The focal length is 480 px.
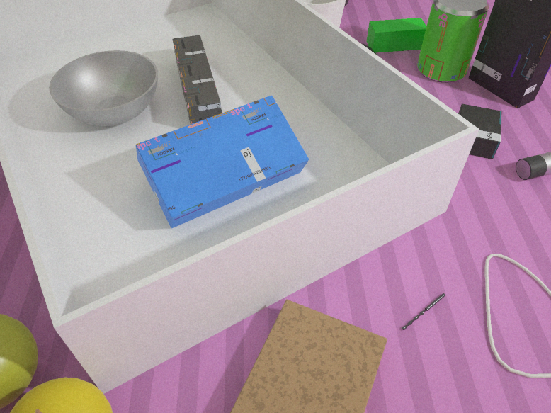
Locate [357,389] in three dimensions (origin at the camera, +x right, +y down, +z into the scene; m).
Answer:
(0.067, 0.149, 0.392)

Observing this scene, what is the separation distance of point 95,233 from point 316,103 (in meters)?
0.345

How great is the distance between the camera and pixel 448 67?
0.691 m

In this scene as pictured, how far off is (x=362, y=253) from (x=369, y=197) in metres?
0.091

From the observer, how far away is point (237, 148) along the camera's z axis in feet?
1.760

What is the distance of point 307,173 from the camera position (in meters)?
0.585

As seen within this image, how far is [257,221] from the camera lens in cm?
53.4

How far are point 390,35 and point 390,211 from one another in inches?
15.53

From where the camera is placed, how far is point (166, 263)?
49.7 centimetres

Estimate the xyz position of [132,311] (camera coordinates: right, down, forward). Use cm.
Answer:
(-10.6, 7.8, 35.5)

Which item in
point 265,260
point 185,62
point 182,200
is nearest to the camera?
point 265,260

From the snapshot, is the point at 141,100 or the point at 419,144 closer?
the point at 419,144

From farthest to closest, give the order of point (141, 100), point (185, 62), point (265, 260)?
point (185, 62), point (141, 100), point (265, 260)

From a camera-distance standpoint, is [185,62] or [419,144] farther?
[185,62]

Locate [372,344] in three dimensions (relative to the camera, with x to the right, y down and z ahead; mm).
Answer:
(85, 120, 417)

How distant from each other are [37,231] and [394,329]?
1.086 feet

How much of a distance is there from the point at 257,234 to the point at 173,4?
62.4 cm

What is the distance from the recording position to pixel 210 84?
0.639 meters

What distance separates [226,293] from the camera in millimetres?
410

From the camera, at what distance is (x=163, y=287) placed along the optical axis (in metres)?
0.356

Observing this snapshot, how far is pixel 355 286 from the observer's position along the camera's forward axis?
482 millimetres

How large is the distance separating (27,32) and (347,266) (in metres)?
0.624

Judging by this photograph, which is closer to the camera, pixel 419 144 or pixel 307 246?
pixel 307 246
